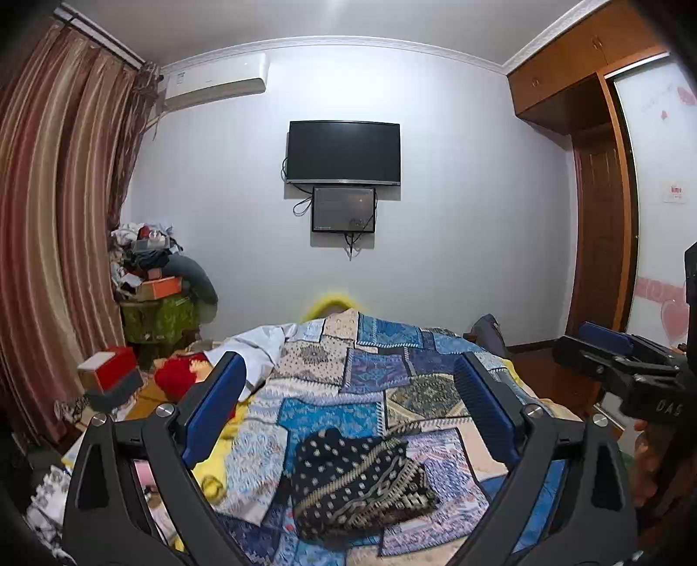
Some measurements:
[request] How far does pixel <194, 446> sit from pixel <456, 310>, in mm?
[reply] It comes to 2006 mm.
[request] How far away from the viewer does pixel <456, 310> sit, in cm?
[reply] Depth: 187.4 cm.
